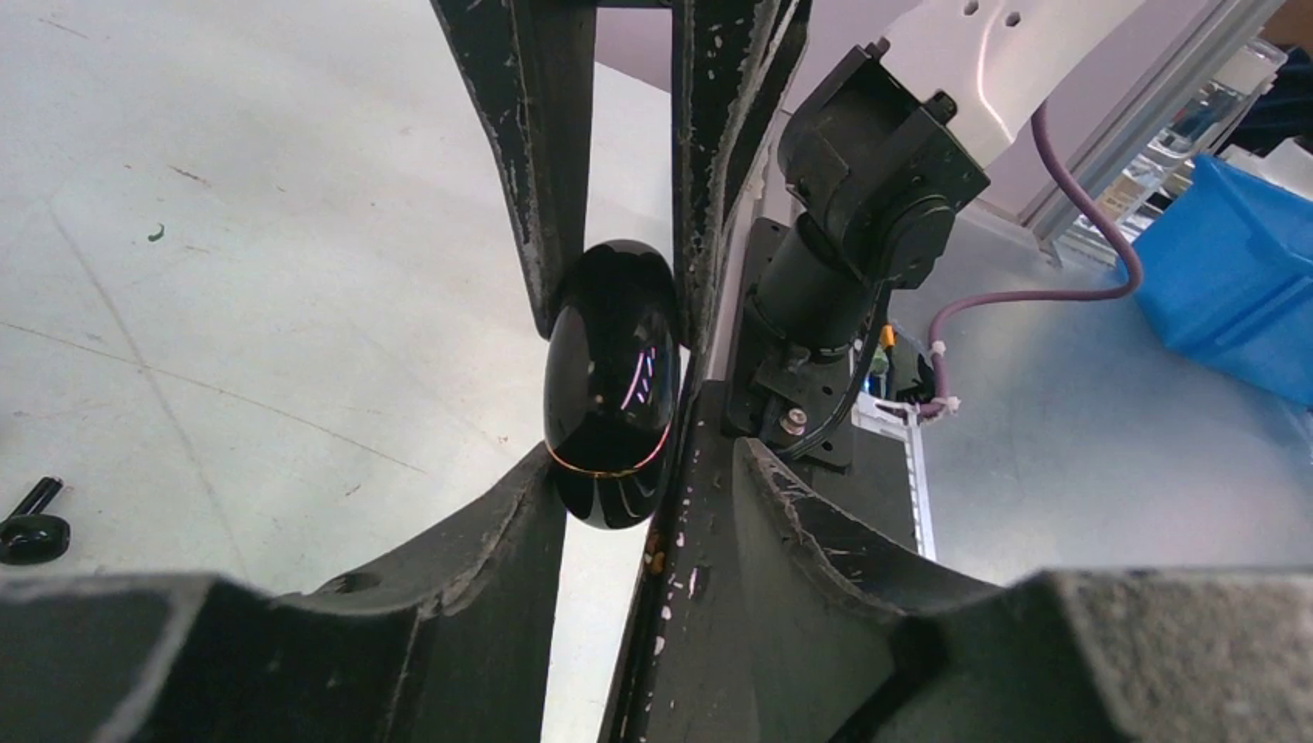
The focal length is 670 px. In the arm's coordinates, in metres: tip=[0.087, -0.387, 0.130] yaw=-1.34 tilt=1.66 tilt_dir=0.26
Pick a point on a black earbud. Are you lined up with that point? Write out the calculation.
Black earbud: at (34, 533)
Going straight down, the gripper lands at: (538, 658)
Error right in the image ≈ -0.158 m
Error up in the image ≈ 0.014 m
Image right, in the arm's axes = (cos(yaw), sin(yaw)) = (cos(-1.34), sin(-1.34)) = (0.229, -0.973)
Image up, in the arm's axes = (-sin(yaw), cos(yaw)) = (0.973, 0.229)
Move = error right · image right + error up · image up = -0.158 · (0.229, -0.973) + 0.014 · (0.973, 0.229) = (-0.023, 0.157) m
Goal = tip + move = (0.087, -0.387) + (-0.023, 0.157) = (0.064, -0.230) m
Length of the move = √((-0.023)² + 0.157²) = 0.159 m
Lined up (within 0.02 m)? 0.159 ≥ 0.02, so no
